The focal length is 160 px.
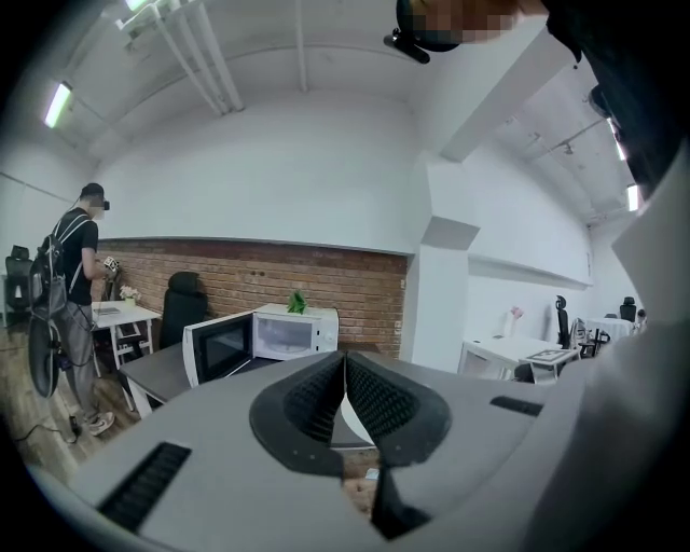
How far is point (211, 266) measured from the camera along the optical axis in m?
1.049

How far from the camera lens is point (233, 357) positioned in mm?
564

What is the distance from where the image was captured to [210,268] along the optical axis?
1.048 meters

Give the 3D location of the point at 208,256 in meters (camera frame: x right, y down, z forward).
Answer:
(-1.060, -0.139, 1.052)

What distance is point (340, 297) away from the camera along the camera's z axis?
3.682 ft

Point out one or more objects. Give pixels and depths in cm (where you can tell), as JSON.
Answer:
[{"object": "brick wall", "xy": [271, 275], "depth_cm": 108.9}, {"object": "white desk", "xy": [507, 350]}]

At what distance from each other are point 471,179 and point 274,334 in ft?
6.752

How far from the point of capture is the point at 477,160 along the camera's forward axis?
47.91 inches

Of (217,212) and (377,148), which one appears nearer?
(217,212)

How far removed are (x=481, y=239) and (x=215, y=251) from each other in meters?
2.178

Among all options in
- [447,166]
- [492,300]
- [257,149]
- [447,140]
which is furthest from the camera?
[492,300]

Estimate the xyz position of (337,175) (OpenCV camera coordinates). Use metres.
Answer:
(-0.044, -0.702, 1.051)

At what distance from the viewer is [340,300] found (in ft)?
3.677

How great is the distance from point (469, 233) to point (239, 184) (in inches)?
65.49

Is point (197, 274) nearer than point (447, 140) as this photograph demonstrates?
No

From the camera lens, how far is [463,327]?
0.981 meters

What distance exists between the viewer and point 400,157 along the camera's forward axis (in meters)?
1.114

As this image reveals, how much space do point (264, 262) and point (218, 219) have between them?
467mm
